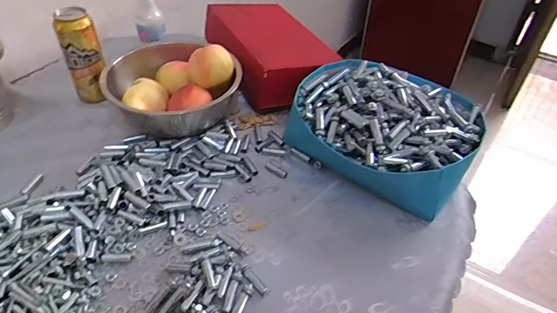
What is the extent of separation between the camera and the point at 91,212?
0.550m

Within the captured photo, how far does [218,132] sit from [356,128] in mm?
248

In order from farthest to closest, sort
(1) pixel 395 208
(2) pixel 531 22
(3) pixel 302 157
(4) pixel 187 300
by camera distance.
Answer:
(2) pixel 531 22 > (3) pixel 302 157 > (1) pixel 395 208 > (4) pixel 187 300

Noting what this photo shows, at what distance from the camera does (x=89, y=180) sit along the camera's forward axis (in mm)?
583

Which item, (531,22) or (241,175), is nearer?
(241,175)

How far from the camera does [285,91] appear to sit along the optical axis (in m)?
0.725

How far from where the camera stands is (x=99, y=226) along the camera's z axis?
1.777 feet

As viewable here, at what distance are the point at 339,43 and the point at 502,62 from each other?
100.3 cm

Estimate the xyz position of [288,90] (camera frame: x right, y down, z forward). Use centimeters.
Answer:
(1.8, -11.9, 72.3)

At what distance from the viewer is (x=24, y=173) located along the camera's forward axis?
0.635m

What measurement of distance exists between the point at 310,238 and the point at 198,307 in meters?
0.182

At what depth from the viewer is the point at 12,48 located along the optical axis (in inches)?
31.95

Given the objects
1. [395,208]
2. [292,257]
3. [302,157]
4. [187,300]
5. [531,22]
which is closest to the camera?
[187,300]

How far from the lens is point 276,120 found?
761 mm

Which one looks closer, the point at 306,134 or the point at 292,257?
the point at 292,257

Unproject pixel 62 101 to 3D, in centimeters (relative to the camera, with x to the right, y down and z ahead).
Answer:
(-41.1, -10.5, 76.4)

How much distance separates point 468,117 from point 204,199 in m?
0.429

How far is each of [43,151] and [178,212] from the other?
27.8 cm

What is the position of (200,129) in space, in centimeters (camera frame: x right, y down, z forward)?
(-13.7, -4.8, 70.6)

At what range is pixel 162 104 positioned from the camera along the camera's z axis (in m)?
0.701

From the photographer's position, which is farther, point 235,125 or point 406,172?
point 235,125

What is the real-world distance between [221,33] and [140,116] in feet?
0.929

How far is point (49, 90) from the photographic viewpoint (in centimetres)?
78.4
